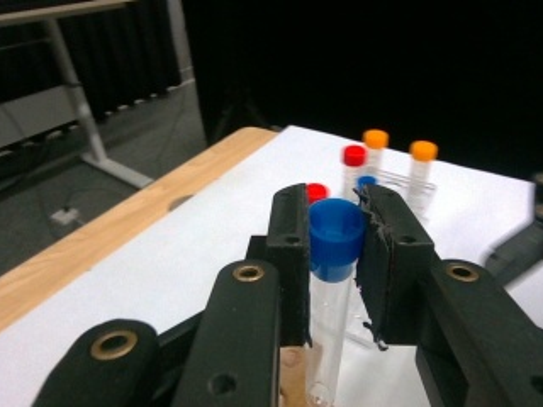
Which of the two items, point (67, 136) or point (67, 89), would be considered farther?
point (67, 136)

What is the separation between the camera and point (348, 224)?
92 millimetres

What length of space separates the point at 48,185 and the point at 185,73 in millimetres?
1406

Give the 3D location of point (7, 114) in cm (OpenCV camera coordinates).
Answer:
(-98.5, -33.4, 145.0)

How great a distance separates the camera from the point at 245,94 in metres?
1.386

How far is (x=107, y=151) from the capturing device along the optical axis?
6.446 feet

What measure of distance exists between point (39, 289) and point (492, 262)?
0.424 m

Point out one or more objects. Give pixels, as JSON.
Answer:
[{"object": "smooth blue cap", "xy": [338, 238]}]

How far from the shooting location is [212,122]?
5.220ft

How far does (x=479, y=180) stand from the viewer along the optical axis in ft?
1.580

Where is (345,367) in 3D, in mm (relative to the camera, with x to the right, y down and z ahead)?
(59, 129, 287)

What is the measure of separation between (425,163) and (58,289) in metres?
0.389

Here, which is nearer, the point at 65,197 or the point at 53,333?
the point at 53,333

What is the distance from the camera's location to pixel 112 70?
7.339 ft

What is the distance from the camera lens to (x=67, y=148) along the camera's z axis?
78.61 inches

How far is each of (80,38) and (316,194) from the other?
2231 millimetres

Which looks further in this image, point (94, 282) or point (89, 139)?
point (89, 139)

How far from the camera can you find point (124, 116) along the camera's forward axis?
2.337 meters
